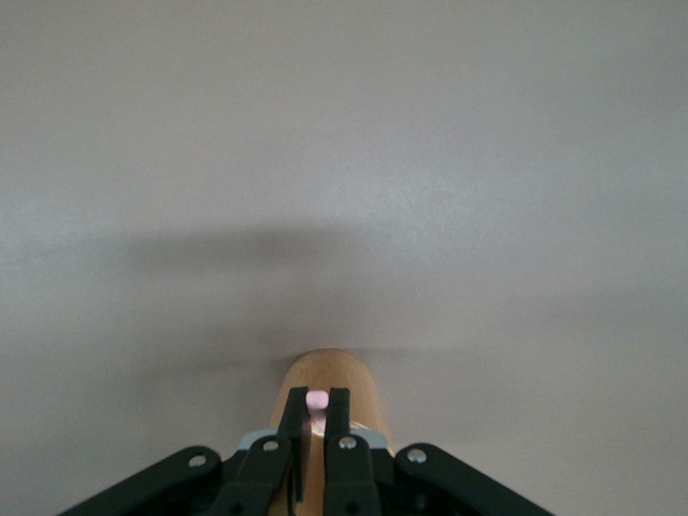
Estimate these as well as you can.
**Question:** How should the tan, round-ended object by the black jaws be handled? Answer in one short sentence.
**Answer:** Grip it gently but firmly so it doesn't slip or get scratched.

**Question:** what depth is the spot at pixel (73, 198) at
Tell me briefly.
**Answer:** 33.5 cm.

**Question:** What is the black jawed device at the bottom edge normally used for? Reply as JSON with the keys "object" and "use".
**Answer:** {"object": "gripper", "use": "grasping and holding things"}

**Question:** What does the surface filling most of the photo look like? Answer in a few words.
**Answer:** A smooth, plain grey surface

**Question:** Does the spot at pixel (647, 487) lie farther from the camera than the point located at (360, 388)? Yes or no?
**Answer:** yes

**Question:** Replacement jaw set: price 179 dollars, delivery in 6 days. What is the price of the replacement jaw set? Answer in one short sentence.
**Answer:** The replacement jaw set costs 179 dollars.

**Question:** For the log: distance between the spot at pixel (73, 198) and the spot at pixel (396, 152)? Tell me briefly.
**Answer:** Around 26.6 cm, point to point.

